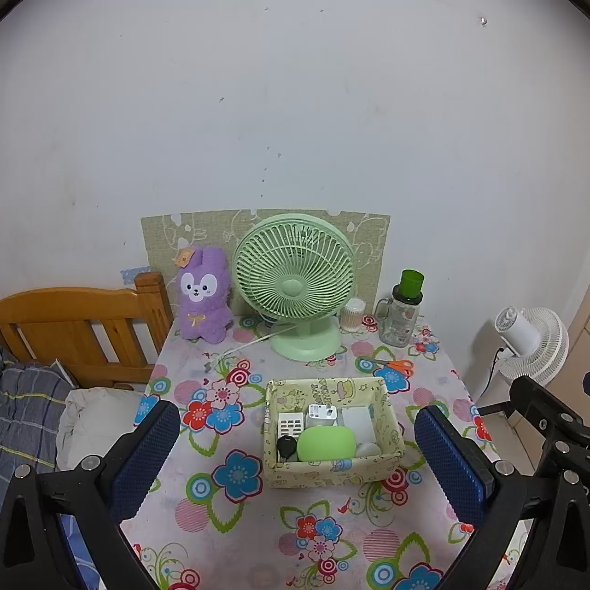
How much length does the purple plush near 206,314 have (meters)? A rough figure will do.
0.22 meters
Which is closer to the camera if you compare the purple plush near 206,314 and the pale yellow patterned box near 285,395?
The pale yellow patterned box
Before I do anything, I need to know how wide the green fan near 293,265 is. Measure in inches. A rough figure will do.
8 inches
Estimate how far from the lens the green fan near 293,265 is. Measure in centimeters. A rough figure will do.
44 centimeters
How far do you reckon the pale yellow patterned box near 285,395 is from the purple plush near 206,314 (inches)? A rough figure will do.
11 inches
